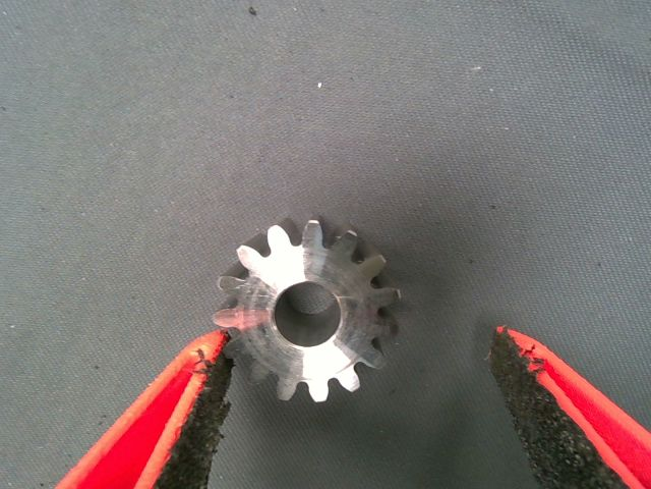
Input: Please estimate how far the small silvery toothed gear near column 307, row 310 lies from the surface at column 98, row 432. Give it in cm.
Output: 7.5cm
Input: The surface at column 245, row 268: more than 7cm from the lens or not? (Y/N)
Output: Y
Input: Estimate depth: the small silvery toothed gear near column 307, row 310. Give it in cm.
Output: 10.9cm
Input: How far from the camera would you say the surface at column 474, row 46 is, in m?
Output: 0.104m
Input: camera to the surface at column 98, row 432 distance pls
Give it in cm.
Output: 11.7cm
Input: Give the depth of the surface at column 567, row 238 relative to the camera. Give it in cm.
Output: 11.1cm
